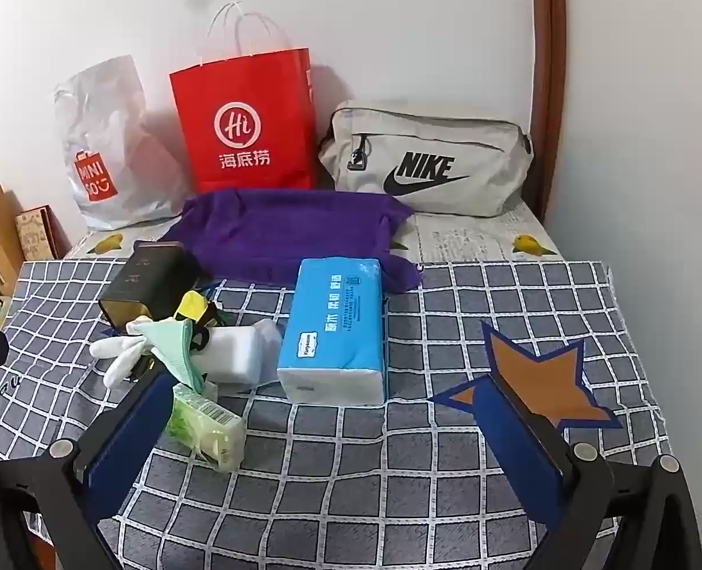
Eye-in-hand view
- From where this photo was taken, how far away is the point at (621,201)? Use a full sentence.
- Looking through the camera, the point at (621,201) is about 0.464 m away.
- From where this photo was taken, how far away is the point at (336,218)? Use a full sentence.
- Looking through the camera, the point at (336,218) is about 0.561 m away.
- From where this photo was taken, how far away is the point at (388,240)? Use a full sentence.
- Looking through the camera, the point at (388,240) is about 0.465 m away.
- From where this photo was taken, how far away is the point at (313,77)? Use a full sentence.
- Looking through the camera, the point at (313,77) is about 0.601 m away.
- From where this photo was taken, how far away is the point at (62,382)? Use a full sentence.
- Looking through the camera, the point at (62,382) is about 0.305 m away.
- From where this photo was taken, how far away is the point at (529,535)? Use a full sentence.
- Looking through the camera, the point at (529,535) is about 0.198 m away.
